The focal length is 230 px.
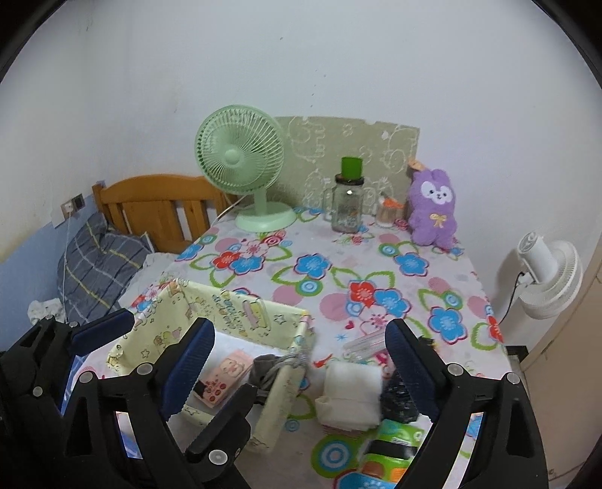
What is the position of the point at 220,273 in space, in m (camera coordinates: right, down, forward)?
(-0.164, 0.033, 0.464)

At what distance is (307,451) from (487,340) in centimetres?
34.1

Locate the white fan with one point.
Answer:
[549,279]

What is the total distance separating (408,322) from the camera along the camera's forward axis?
34.5 cm

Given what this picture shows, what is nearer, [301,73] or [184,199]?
[301,73]

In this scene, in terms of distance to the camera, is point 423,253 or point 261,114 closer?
point 261,114

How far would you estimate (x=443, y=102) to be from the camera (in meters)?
0.434

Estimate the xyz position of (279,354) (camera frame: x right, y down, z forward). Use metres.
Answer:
(-0.026, 0.130, 0.291)

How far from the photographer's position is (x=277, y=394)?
17.2cm

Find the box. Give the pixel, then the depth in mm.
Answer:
(233, 312), 283 mm

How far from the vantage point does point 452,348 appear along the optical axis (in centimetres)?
29.0

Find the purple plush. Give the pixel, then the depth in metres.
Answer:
(433, 207), 0.503 metres

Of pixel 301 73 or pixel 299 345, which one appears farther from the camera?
pixel 301 73

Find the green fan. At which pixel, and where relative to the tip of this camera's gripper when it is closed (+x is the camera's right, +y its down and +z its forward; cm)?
(239, 156), offset (-12.8, -25.0, 31.6)

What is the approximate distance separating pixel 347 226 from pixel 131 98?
3.334 ft

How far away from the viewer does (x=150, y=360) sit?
0.780 feet

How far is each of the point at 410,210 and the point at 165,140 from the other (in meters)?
0.894

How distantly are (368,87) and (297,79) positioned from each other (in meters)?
0.196

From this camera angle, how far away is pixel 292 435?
212mm

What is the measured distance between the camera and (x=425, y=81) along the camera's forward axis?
417 mm

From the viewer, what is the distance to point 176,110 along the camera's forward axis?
61.8cm
